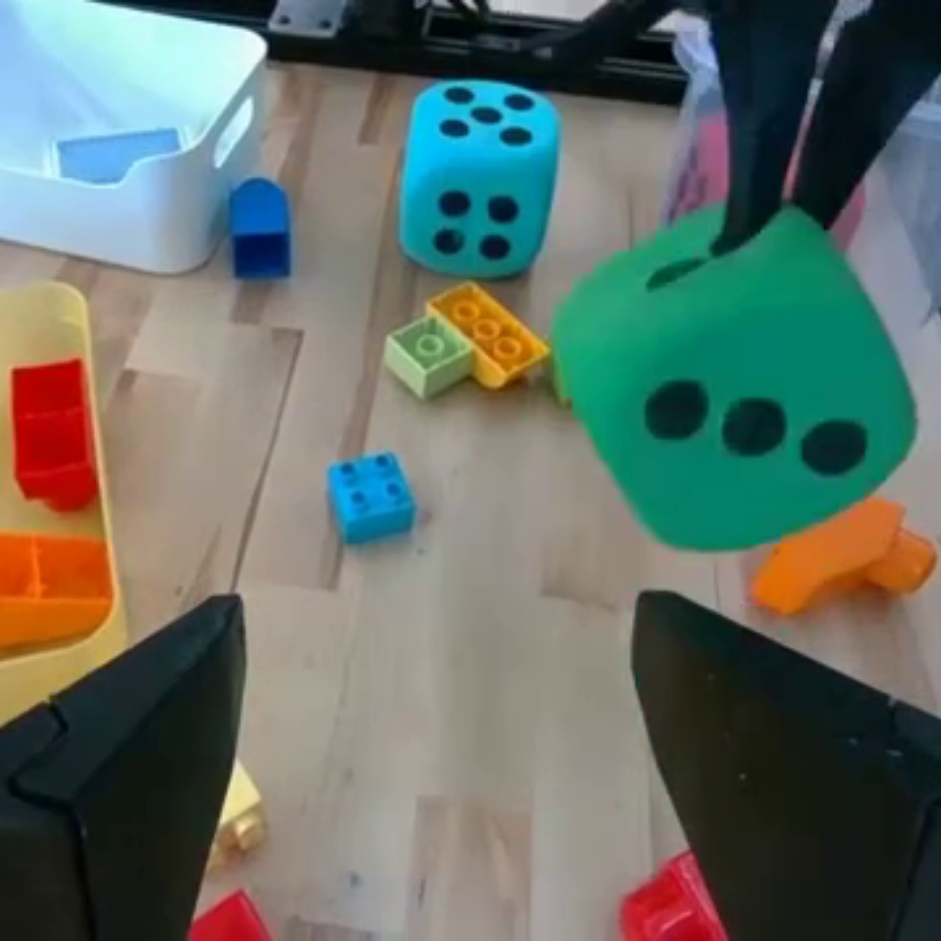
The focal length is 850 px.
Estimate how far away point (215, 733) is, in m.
0.09
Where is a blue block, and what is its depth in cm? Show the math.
Pixel: (372, 497)
Edge pixels: (362, 459), (380, 538)
Span in the image = sqrt((380 - 362)**2 + (538 - 459)**2) = 81 px
True span ~ 3.7 cm
Depth = focal length * true span / span in the image = 850 * 3.7 / 81 = 38.8 cm
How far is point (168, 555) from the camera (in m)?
0.38
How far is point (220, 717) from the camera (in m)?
0.09
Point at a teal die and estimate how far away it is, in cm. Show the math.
Pixel: (482, 152)
Edge pixels: (403, 169), (553, 189)
Span in the image = sqrt((553 - 403)**2 + (189 - 169)**2) = 151 px
True span ~ 8.0 cm
Depth = focal length * true span / span in the image = 850 * 8.0 / 151 = 45.0 cm
